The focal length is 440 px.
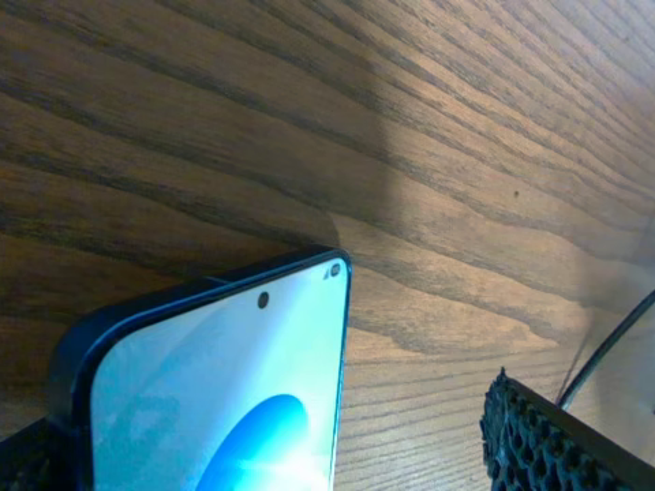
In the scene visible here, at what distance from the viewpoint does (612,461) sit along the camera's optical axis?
64mm

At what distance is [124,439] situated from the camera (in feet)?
0.22

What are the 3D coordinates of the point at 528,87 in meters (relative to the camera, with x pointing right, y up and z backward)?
(0.069, 0.054, -0.154)

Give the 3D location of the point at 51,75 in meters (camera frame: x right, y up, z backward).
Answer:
(-0.046, 0.028, -0.072)

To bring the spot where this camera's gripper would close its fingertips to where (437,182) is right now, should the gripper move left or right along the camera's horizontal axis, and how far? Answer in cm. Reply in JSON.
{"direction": "right", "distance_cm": 3.7}

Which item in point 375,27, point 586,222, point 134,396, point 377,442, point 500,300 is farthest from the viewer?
point 586,222

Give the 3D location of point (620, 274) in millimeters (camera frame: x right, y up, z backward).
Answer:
(159, -16, -243)

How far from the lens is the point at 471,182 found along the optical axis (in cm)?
14.7

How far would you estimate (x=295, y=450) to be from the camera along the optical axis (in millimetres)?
104

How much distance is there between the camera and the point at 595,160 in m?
0.20

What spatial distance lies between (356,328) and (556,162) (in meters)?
0.11

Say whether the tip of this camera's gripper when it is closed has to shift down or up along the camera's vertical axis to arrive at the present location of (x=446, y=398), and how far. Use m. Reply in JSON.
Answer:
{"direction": "down", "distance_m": 0.023}

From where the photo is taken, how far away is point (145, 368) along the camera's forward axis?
0.07 metres

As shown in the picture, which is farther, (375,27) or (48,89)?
(375,27)

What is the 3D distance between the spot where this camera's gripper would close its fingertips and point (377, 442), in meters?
0.06

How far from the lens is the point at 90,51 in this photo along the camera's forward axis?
0.245 ft

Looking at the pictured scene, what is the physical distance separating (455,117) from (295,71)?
0.191 feet

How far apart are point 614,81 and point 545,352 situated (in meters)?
0.12

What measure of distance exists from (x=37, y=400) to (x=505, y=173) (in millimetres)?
150

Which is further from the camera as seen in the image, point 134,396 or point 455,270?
point 455,270

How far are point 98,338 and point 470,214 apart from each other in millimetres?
121

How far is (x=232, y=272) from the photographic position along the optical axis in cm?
9.5

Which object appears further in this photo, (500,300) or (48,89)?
(500,300)

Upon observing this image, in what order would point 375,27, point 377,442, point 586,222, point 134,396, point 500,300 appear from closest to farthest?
point 134,396 → point 375,27 → point 377,442 → point 500,300 → point 586,222

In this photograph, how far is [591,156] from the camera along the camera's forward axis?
0.19 meters

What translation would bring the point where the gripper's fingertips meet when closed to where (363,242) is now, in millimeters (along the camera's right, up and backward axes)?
(14, 35, -28)

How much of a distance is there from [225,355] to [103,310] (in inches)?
0.96
